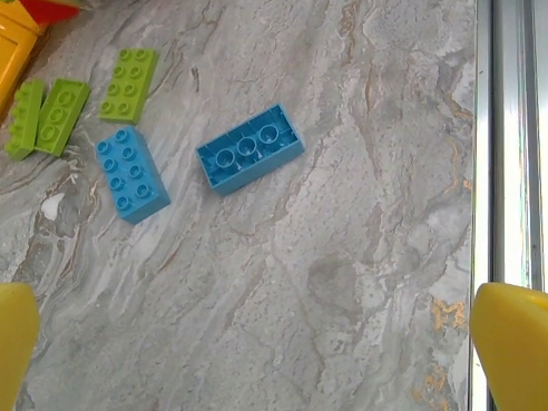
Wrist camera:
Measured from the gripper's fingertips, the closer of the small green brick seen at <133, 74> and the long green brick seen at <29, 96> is the small green brick.
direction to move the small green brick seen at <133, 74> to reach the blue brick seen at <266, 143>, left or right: right
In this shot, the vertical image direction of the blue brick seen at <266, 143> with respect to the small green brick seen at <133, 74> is down.
